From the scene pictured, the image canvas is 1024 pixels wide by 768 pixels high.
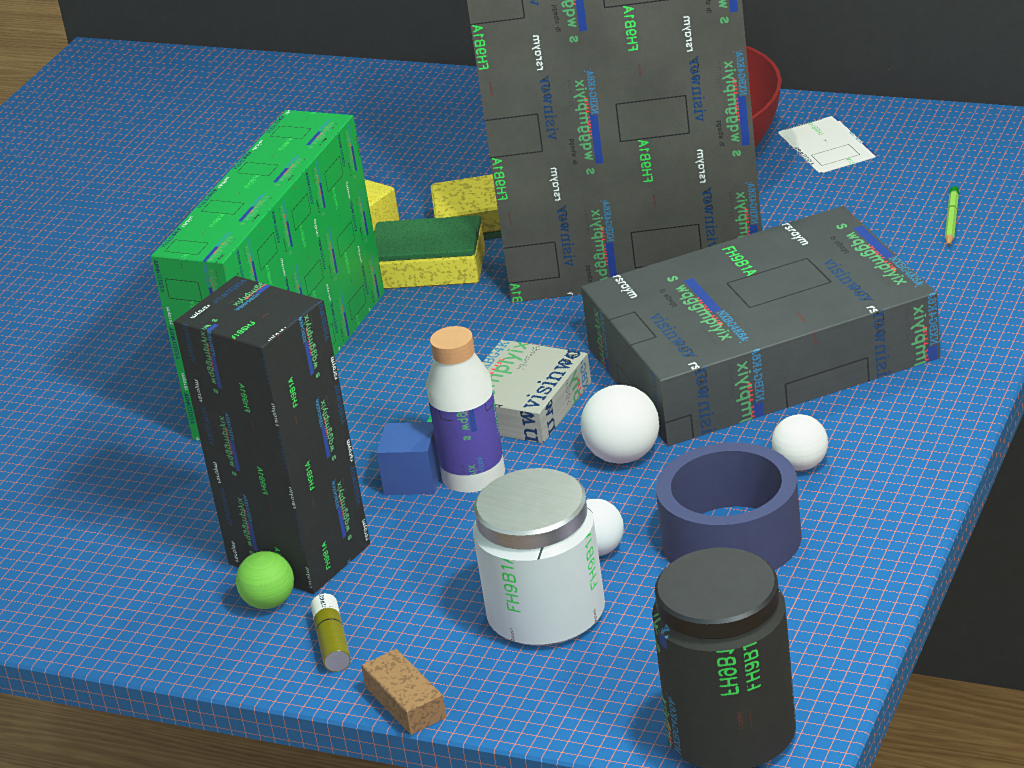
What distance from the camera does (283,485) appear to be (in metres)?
1.84

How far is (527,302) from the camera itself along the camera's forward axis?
7.141 feet

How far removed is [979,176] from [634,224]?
315 mm

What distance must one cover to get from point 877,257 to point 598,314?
21.5 centimetres

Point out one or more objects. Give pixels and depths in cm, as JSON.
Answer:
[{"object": "battery", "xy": [330, 633], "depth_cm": 181.8}]

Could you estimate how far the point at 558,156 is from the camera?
2107 mm

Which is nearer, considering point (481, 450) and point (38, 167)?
point (481, 450)

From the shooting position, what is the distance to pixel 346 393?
209.7 centimetres

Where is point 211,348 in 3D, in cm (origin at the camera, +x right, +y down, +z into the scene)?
(-20.0, -2.4, 180.8)

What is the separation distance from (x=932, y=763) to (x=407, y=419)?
83.0 cm

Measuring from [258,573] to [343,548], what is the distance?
0.07 metres

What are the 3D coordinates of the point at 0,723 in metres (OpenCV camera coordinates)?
(-0.540, 0.358, 2.868)

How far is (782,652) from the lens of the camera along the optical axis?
164.8cm

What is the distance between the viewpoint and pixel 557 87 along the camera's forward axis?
2075 mm

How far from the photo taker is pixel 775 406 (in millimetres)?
2000

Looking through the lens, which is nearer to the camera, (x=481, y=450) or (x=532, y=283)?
(x=481, y=450)

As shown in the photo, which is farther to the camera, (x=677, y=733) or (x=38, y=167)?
(x=38, y=167)

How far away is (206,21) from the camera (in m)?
2.64
